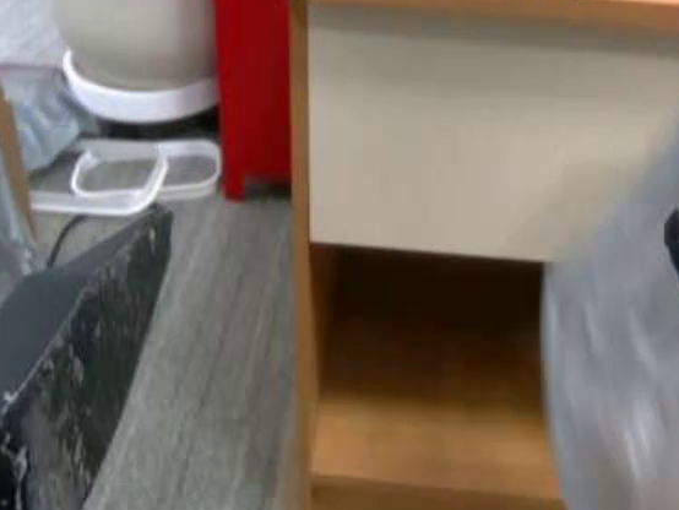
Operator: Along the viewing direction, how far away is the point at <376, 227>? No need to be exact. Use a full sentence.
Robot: In this image, the depth of the point at <376, 227> is roughly 18 in.
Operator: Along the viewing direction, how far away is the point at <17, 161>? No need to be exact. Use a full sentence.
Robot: In this image, the depth of the point at <17, 161> is roughly 35 in.
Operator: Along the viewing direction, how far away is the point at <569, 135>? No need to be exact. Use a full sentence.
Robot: In this image, the depth of the point at <569, 135> is roughly 16 in.
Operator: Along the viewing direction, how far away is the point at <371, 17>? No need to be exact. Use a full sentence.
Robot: In this image, the depth of the point at <371, 17> is roughly 15 in.
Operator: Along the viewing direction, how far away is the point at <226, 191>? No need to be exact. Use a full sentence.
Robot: In this image, the depth of the point at <226, 191> is roughly 41 in.
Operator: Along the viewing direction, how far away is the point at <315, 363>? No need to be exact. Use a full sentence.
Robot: In this image, the depth of the point at <315, 363> is roughly 22 in.
